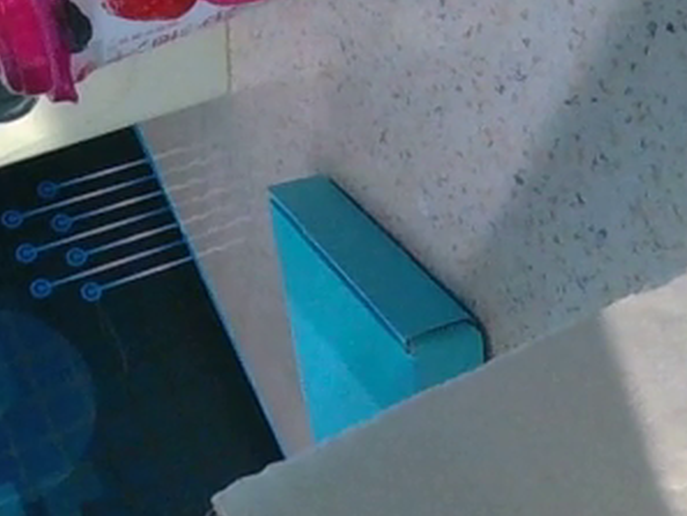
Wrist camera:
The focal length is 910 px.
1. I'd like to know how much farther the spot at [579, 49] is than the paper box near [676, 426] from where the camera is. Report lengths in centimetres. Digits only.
12.9
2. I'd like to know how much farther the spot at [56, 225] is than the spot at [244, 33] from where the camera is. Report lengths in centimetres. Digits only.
40.1
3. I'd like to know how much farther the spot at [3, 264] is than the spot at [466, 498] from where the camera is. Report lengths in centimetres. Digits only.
75.6
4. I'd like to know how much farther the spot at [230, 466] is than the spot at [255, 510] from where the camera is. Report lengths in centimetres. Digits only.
71.7
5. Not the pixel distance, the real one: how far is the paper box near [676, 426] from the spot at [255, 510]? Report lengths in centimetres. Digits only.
4.5
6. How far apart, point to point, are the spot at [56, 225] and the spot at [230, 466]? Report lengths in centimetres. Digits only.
27.5
